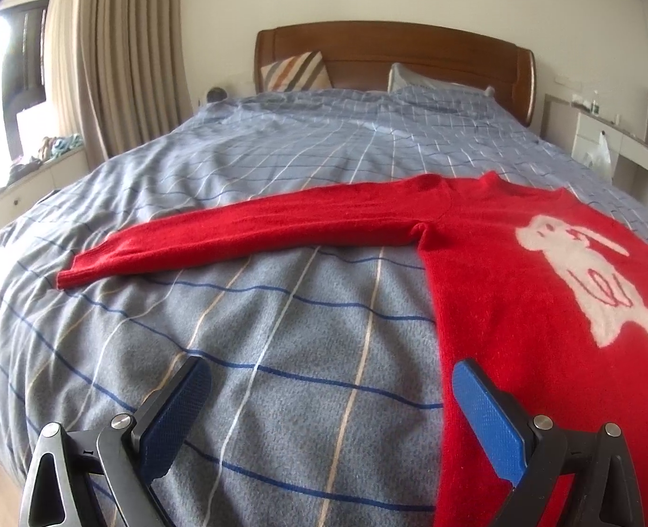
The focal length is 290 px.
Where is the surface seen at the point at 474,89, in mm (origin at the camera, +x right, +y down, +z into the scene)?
(847, -1000, 1274)

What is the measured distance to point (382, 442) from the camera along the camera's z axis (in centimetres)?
10.2

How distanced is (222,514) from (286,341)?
0.306ft

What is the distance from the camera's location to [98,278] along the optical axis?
0.609ft

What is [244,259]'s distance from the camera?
0.21m

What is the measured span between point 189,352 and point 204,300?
0.135 ft

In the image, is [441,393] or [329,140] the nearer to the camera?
[441,393]

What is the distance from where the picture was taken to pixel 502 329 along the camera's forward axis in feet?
0.45

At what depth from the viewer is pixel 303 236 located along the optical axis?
8.21 inches

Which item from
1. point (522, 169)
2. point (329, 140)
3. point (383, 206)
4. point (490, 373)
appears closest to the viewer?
point (490, 373)

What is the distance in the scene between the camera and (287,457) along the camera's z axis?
99 millimetres

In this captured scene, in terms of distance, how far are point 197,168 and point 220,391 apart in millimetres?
370

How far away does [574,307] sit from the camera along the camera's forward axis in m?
0.14

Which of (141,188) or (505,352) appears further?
(141,188)

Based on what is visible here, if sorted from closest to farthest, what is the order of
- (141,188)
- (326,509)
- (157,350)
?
1. (326,509)
2. (157,350)
3. (141,188)

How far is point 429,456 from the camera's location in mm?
95

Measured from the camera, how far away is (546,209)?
280 mm

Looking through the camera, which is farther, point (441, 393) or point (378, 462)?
point (441, 393)

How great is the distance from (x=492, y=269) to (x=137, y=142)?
6.886 feet

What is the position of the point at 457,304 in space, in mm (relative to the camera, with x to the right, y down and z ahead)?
(77, 23, 154)

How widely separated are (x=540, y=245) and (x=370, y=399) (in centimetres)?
20.5

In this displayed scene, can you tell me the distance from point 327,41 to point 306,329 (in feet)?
6.16

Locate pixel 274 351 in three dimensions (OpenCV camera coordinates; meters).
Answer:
(-0.025, 0.044, 0.141)
